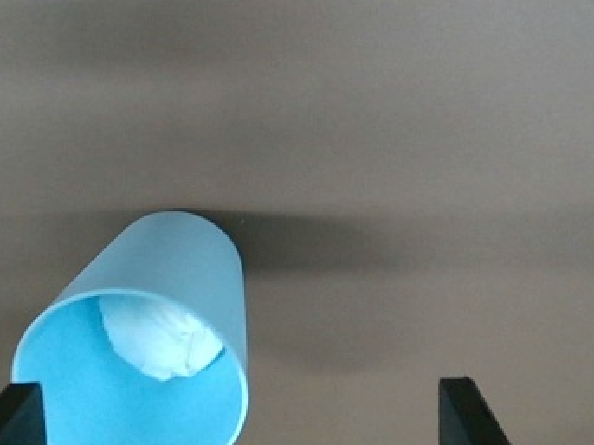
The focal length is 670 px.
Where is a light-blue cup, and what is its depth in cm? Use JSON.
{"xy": [120, 426], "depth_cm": 25.1}
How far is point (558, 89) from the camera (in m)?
0.259
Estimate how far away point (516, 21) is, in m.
0.251
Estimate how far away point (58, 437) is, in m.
0.235
